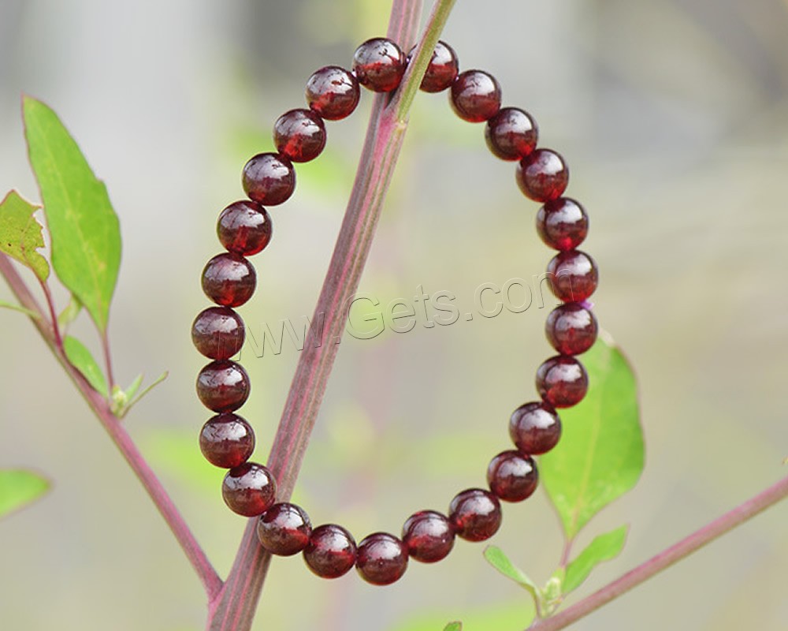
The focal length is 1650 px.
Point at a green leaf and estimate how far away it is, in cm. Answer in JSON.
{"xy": [74, 212], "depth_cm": 23.6}
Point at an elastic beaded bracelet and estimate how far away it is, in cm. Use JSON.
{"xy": [239, 286], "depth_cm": 22.9}
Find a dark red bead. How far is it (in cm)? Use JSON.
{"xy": [227, 440], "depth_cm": 22.6}
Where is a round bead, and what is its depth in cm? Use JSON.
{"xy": [249, 489], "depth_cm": 22.0}
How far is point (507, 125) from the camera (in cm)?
24.2
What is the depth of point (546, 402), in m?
0.245
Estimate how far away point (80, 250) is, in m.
0.237
